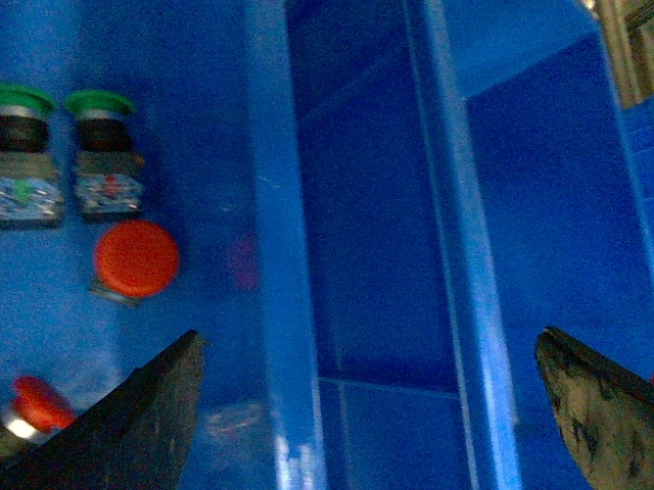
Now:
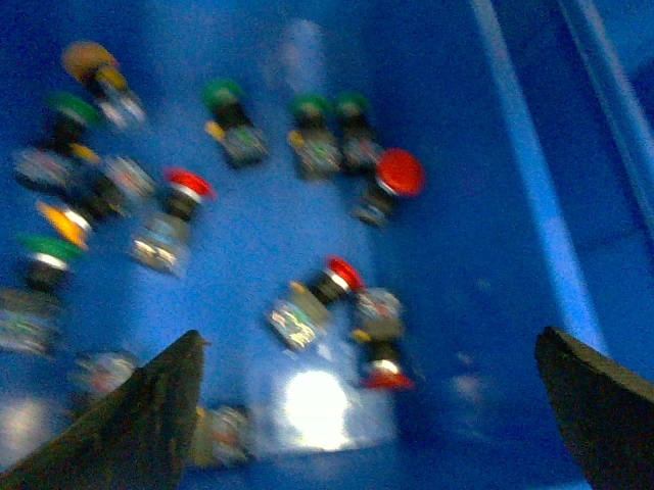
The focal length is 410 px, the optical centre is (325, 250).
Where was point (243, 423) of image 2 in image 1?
out of view
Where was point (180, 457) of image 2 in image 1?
on the gripper
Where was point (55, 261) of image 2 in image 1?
out of view
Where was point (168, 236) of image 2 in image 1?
out of view
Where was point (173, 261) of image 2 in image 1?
out of view
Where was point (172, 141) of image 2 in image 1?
out of view
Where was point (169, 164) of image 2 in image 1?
out of view
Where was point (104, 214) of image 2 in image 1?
out of view
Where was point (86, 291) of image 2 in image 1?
out of view
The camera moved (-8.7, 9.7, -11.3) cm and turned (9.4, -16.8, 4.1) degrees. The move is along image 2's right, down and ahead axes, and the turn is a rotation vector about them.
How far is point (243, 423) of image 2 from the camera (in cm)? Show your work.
Match in image 1: out of view, so can't triangulate
Depth by eye ≈ 28.5 cm
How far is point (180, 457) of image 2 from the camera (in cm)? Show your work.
Match in image 1: it moves with the camera, so can't triangulate
Depth by eye ≈ 8.5 cm
